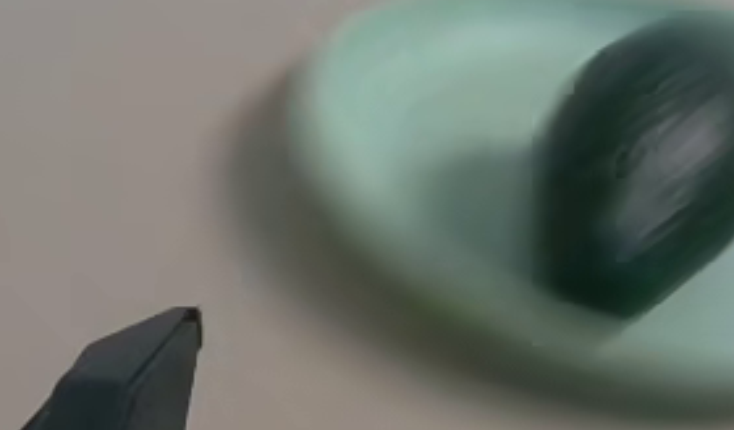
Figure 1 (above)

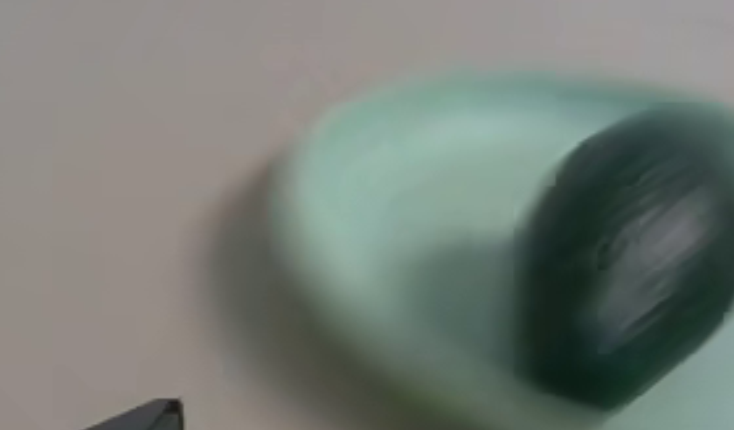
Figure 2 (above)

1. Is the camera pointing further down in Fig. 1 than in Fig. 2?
Yes.
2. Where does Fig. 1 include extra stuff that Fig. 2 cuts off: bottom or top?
Bottom.
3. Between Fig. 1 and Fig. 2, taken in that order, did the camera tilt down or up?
Up.
